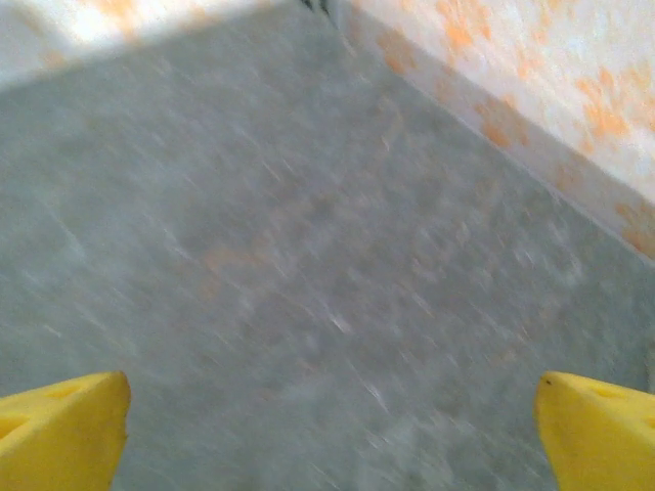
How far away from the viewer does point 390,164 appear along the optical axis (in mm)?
276

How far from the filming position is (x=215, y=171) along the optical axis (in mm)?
273

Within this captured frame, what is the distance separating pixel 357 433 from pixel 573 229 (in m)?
0.18

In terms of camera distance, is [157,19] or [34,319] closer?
[34,319]

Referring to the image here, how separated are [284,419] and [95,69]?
0.34 metres

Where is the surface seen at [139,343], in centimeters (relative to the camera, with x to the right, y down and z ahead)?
(-9.8, 5.1, 20.2)

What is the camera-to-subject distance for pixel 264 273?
0.23 metres

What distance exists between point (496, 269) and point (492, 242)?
0.061ft

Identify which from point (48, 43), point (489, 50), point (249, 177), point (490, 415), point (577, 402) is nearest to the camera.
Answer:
point (577, 402)

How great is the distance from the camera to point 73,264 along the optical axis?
0.756 feet

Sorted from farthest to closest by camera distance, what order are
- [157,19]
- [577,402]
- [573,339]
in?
1. [157,19]
2. [573,339]
3. [577,402]

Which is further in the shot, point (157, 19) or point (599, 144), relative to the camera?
point (157, 19)

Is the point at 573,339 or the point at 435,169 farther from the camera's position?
the point at 435,169

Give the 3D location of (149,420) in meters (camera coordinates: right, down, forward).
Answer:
(-0.083, 0.082, 0.181)

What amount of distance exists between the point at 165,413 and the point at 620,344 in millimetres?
225

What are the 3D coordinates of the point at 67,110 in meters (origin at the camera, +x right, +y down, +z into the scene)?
(-0.209, -0.104, 0.313)

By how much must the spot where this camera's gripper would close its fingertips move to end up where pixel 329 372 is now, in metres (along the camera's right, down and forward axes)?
(-0.002, 0.028, 0.100)

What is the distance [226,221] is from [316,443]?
5.42 inches

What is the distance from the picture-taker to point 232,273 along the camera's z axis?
0.23 m

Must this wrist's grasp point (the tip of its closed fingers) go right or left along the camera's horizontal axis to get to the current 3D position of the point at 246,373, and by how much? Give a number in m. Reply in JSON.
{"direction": "left", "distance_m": 0.042}

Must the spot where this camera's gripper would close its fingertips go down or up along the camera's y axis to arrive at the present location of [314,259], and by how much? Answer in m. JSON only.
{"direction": "up", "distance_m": 0.025}

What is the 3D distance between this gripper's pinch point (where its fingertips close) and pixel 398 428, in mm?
102

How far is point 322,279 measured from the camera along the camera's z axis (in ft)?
0.73

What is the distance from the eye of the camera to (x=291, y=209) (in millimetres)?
253

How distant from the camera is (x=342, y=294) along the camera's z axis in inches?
8.57

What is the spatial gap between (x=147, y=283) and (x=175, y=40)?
0.27m

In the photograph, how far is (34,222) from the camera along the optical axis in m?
0.25
